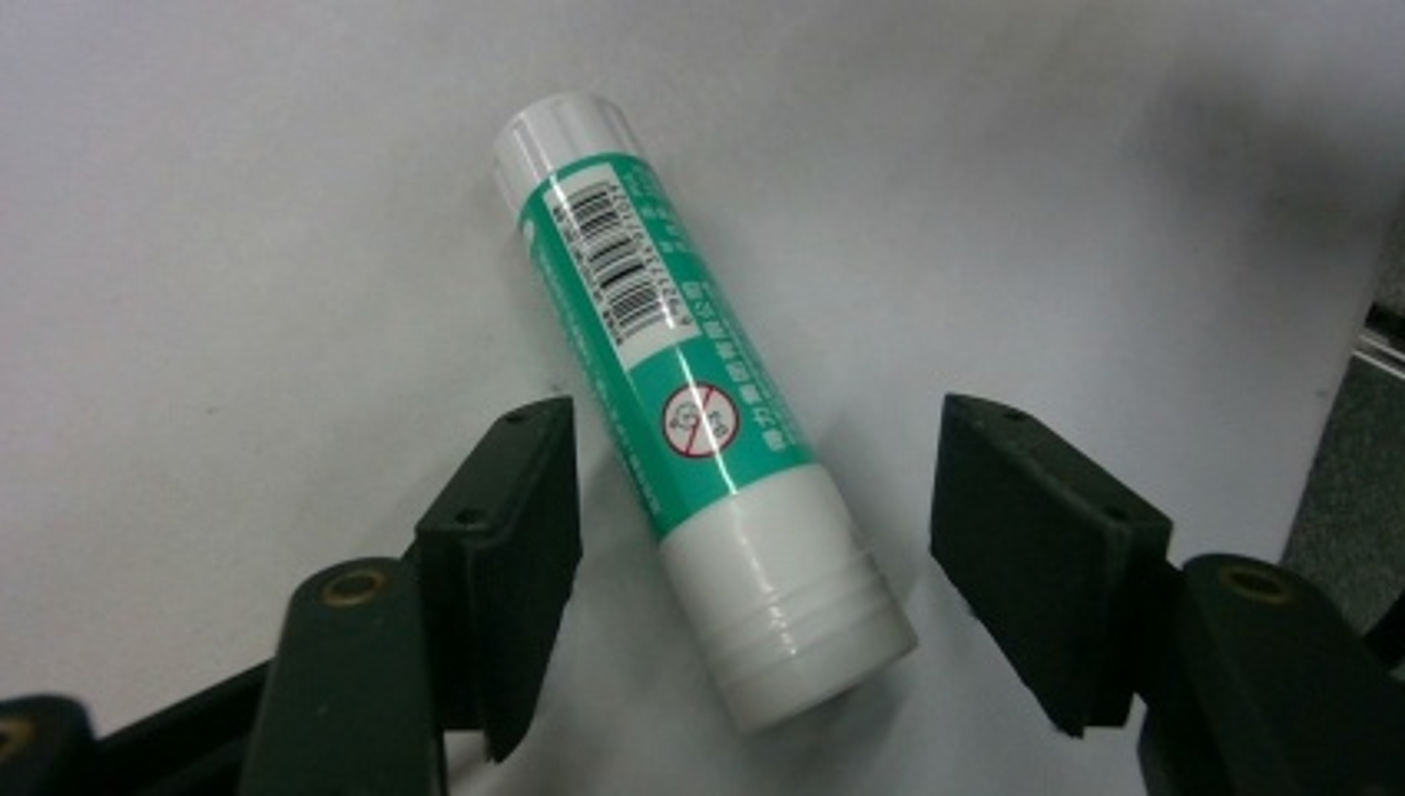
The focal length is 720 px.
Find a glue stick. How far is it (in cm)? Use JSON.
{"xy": [803, 628], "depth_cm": 8.4}
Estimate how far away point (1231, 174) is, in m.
0.153
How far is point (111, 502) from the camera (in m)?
0.109
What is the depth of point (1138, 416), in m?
0.127
